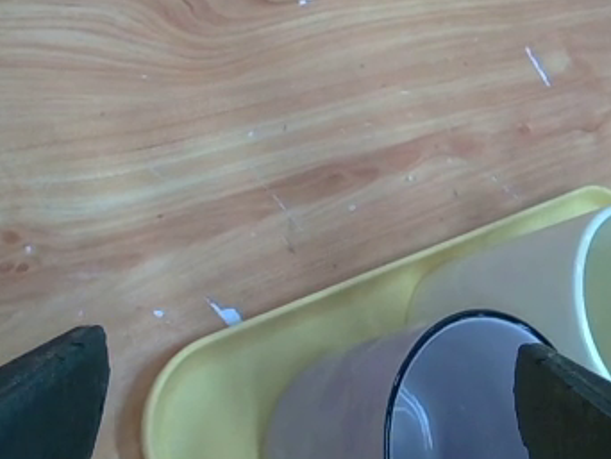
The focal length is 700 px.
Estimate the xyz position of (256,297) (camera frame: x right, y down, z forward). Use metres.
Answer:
(-0.020, 0.028, 0.281)

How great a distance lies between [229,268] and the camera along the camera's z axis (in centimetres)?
27.9

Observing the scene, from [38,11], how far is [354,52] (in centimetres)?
14.6

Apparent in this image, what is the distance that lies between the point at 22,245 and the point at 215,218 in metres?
0.07

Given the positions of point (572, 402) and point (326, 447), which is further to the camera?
point (326, 447)

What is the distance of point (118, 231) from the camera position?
26.0 centimetres

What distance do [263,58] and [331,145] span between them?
49mm

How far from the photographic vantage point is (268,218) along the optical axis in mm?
294

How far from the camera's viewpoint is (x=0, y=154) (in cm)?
24.7

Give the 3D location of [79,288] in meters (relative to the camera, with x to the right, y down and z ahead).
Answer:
(-0.080, 0.021, 0.247)

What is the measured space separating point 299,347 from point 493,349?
0.266 ft

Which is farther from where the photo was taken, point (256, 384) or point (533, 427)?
point (256, 384)

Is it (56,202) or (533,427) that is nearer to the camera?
(533,427)

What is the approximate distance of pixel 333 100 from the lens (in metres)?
0.33

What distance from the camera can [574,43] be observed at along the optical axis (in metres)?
0.44

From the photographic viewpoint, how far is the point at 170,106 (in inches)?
11.25

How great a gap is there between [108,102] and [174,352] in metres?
0.10

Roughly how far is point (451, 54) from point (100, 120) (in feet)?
0.65

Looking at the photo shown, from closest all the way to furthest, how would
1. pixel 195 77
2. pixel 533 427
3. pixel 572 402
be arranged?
pixel 572 402 < pixel 533 427 < pixel 195 77

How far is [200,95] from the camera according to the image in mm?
294

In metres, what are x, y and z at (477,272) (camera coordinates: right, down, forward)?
(0.070, 0.018, 0.285)

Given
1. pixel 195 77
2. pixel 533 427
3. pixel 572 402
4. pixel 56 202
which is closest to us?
pixel 572 402

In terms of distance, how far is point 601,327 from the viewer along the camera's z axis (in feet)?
0.98
